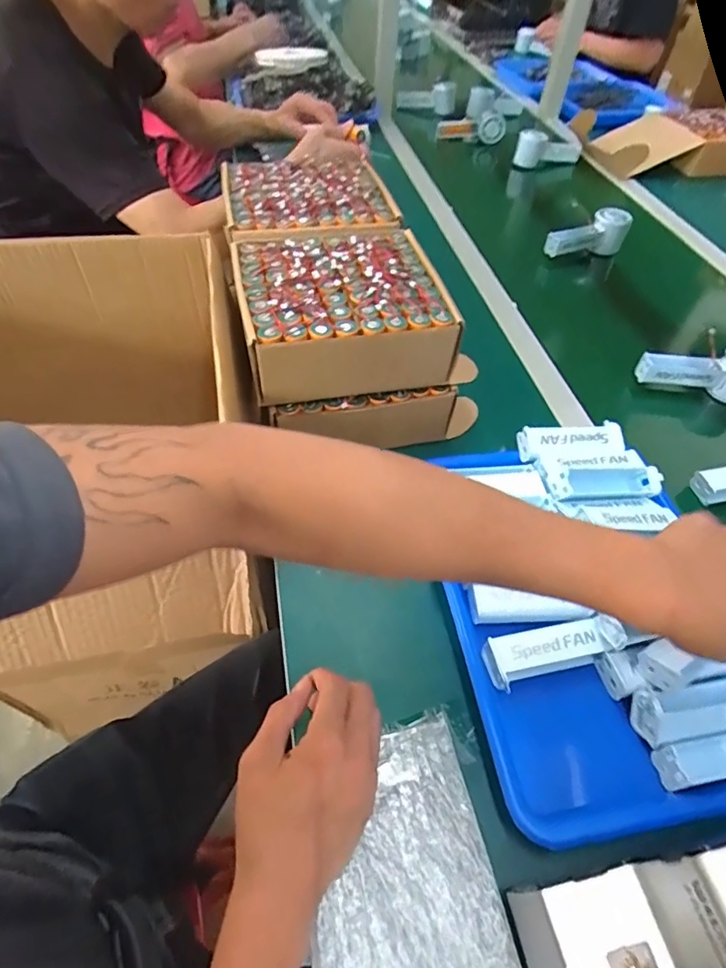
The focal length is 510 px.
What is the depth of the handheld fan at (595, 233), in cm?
85.6
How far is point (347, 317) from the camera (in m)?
0.499
